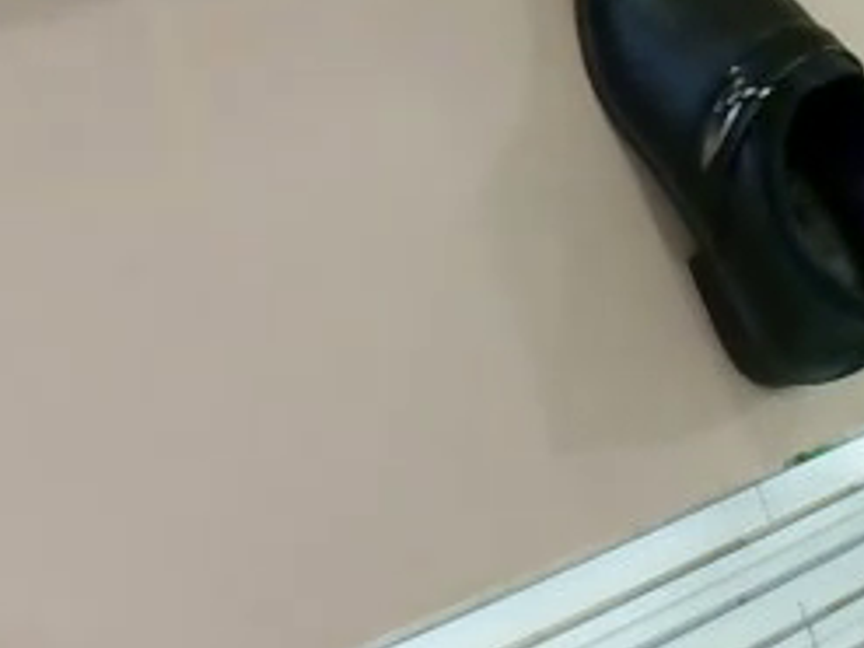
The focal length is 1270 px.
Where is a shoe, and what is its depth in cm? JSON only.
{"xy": [746, 106], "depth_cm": 50.6}
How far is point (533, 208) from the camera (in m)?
0.545
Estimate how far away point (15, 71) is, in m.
0.451
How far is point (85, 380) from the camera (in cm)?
45.0
